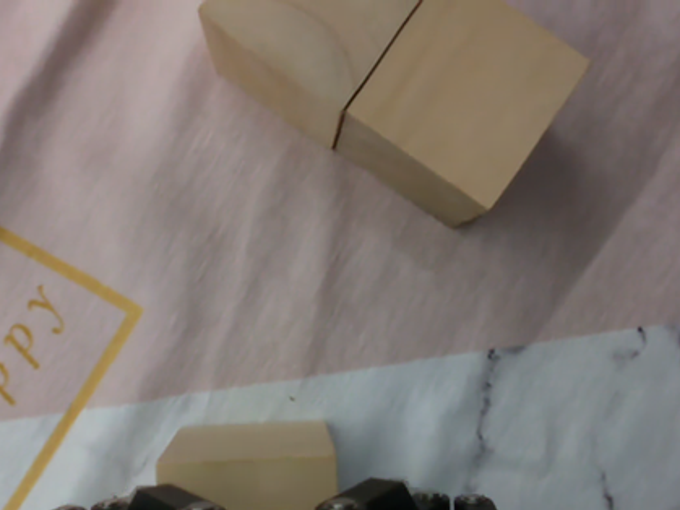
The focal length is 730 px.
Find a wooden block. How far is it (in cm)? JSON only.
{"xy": [468, 88], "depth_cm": 24.6}
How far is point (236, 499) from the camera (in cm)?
24.1
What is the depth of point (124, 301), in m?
0.30
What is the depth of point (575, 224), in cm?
30.5
